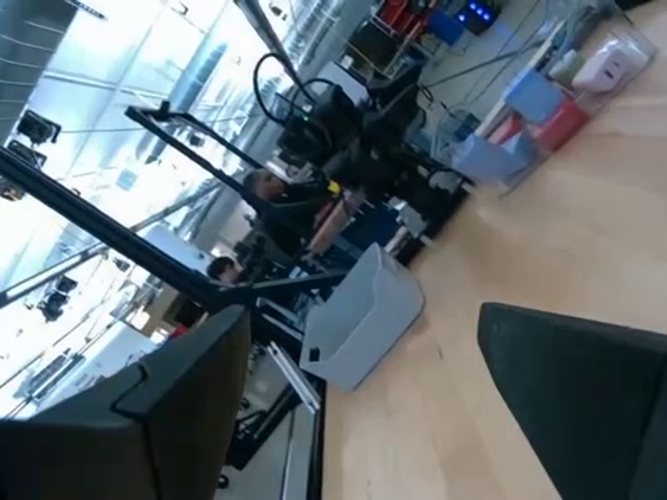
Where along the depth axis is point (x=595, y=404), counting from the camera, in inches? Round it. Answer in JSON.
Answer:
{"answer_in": 3}
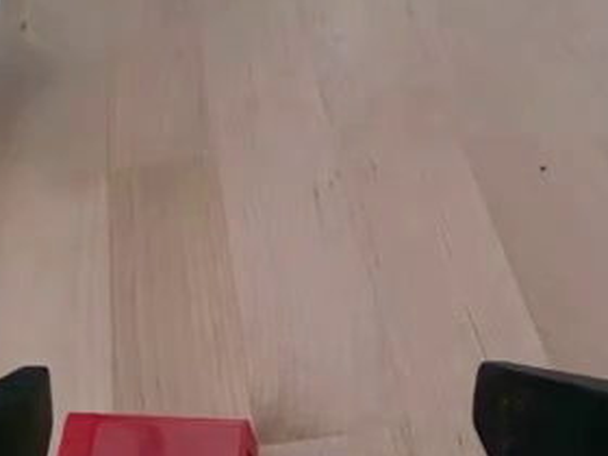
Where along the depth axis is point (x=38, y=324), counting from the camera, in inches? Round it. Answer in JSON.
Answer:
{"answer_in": 10}
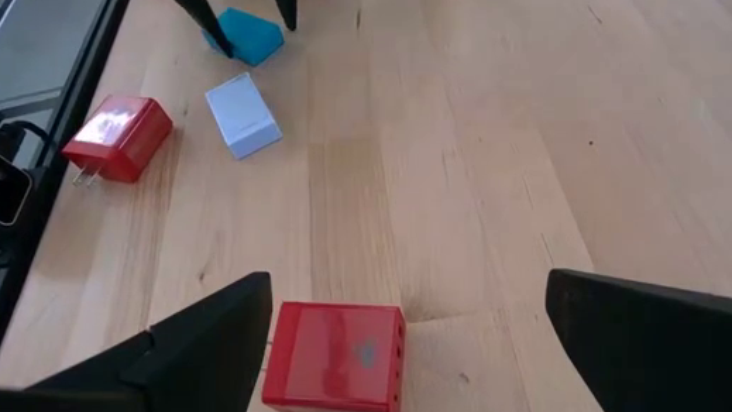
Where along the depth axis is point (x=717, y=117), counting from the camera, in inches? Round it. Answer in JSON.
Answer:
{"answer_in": 10}
